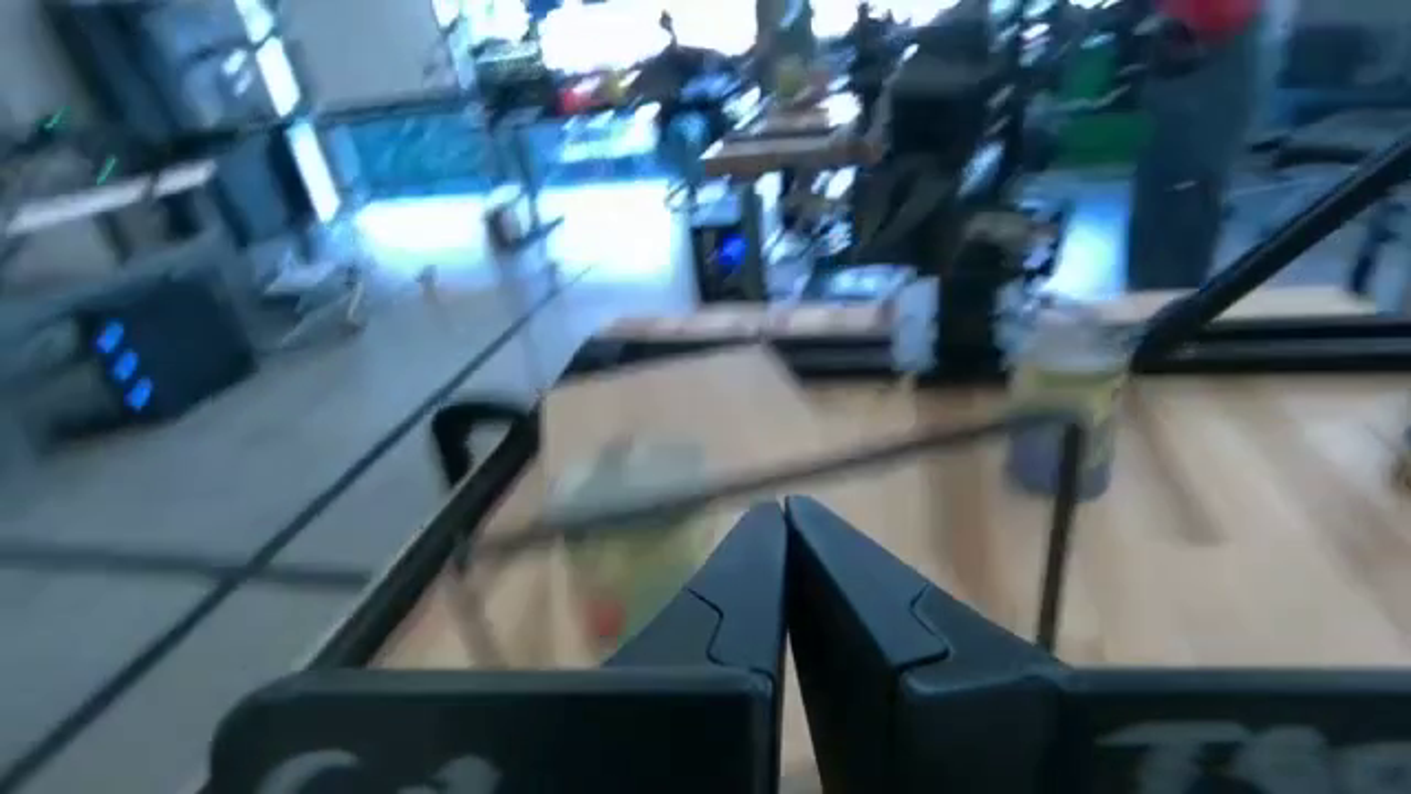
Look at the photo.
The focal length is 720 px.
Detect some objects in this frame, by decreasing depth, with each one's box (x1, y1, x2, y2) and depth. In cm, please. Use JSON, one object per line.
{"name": "black computer tower", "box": [75, 276, 256, 423], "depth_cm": 269.9}
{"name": "wooden table", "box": [377, 291, 1411, 668], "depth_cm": 42.7}
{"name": "clear plastic jar", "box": [551, 441, 712, 657], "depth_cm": 27.7}

